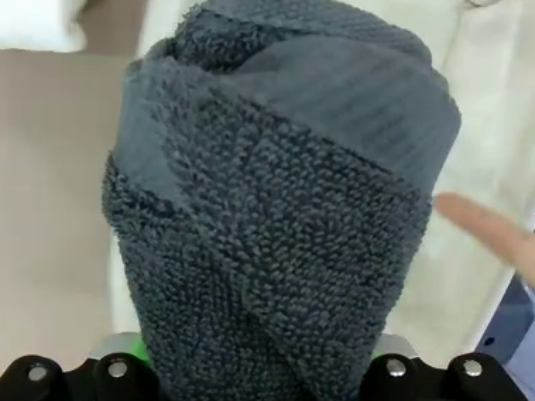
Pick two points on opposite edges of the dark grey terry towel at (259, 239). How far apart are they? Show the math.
Real span: about 5.9 cm
Edge pixels: (105, 188), (402, 287)
Span in pixels = sqrt((402 - 105)^2 + (287 - 188)^2) = 313 px
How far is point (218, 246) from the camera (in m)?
0.084
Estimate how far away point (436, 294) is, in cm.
34.1
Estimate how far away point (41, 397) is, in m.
0.093
